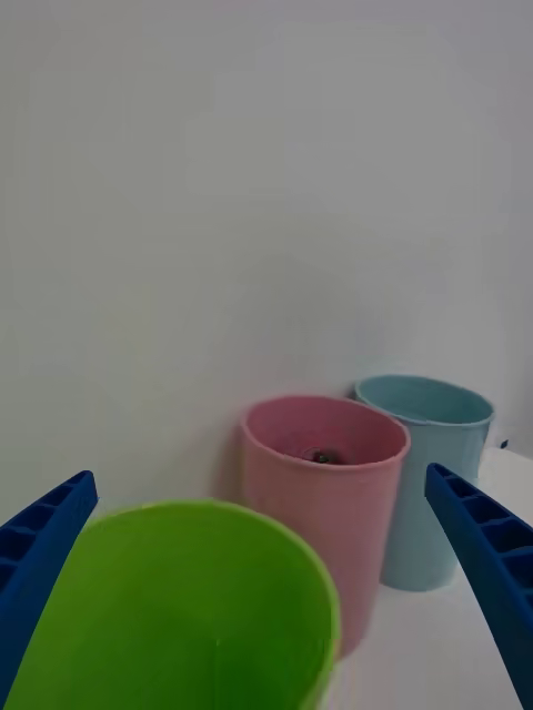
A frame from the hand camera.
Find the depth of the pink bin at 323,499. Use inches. approximately 14.4 in
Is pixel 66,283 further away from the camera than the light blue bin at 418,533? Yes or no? no
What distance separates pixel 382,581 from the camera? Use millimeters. approximately 526 mm
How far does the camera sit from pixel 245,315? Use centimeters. approximately 44.6 cm
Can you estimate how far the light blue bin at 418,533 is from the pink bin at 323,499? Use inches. approximately 7.7 in
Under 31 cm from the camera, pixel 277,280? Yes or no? no
